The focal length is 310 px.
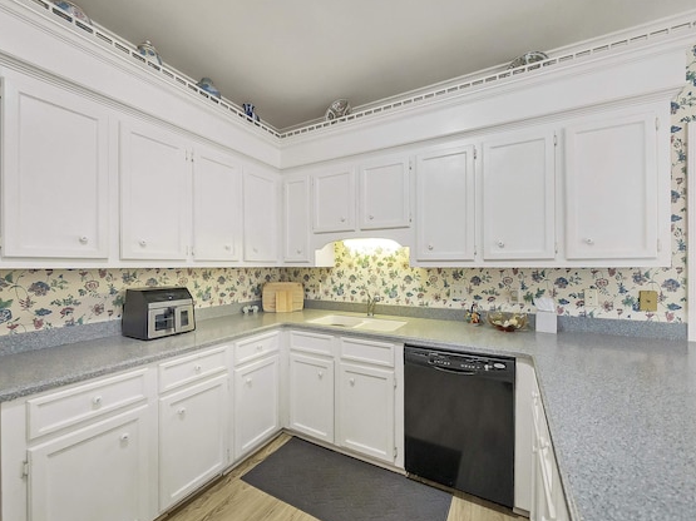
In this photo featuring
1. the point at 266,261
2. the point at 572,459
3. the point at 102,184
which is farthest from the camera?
the point at 266,261

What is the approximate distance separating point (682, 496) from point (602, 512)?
18 centimetres

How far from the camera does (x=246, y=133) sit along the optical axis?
249cm

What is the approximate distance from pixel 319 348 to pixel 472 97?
198 cm

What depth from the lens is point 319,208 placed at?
2.64m

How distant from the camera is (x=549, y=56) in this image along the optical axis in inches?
81.3

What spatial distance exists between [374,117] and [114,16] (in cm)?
162

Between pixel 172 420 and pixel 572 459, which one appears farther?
pixel 172 420

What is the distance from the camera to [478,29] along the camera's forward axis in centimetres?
186

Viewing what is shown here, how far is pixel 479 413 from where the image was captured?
5.57 feet

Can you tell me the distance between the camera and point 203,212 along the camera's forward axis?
2224mm

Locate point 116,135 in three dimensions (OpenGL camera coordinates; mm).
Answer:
(-1228, 665, -1749)

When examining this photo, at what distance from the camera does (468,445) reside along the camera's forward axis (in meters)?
1.74

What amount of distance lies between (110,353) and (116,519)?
29.5 inches

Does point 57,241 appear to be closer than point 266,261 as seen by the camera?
Yes

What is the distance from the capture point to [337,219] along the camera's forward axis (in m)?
2.54

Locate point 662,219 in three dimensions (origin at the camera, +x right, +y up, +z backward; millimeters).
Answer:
(1621, 209, -1525)

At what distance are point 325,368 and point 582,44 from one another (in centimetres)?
278

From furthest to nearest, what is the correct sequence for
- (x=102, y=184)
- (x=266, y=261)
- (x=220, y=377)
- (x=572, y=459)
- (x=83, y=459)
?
(x=266, y=261) > (x=220, y=377) > (x=102, y=184) > (x=83, y=459) > (x=572, y=459)

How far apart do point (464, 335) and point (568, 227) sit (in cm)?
87

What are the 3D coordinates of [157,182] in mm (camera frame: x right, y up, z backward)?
(-1129, 468, -1945)

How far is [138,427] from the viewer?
1582 mm

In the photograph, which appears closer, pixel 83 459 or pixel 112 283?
pixel 83 459
